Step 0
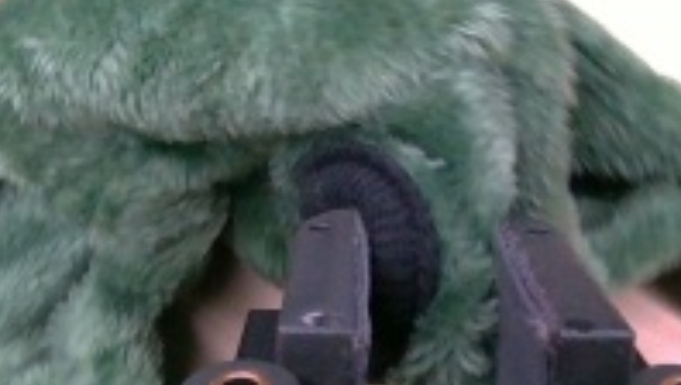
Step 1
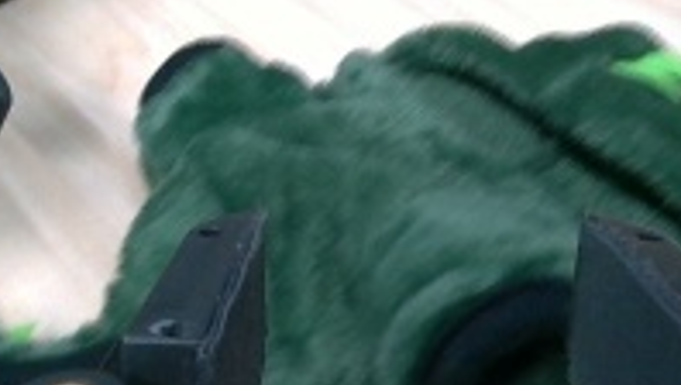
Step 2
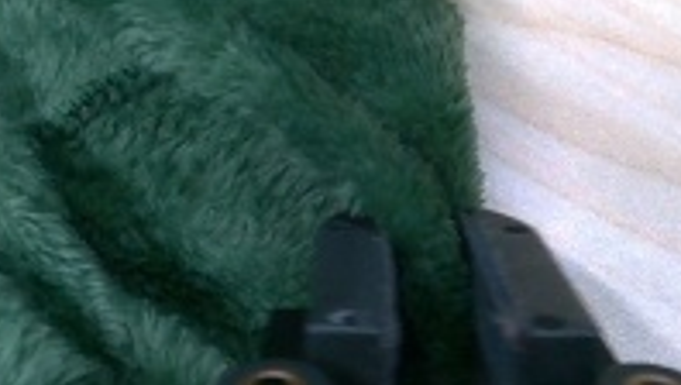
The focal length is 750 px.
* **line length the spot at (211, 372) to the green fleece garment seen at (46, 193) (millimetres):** 27
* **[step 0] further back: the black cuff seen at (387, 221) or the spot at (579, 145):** spot at (579, 145)
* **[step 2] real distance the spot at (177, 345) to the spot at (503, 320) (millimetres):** 35
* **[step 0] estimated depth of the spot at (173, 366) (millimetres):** 186
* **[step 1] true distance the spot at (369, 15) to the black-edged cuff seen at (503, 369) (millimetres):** 196
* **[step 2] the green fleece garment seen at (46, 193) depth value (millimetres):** 83
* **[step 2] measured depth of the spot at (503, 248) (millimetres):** 87
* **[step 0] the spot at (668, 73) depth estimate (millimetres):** 248
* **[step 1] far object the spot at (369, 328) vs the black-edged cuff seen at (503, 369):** spot at (369, 328)
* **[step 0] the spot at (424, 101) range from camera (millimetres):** 114
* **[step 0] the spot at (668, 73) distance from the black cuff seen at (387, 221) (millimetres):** 176
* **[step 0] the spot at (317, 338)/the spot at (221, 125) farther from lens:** spot at (221, 125)
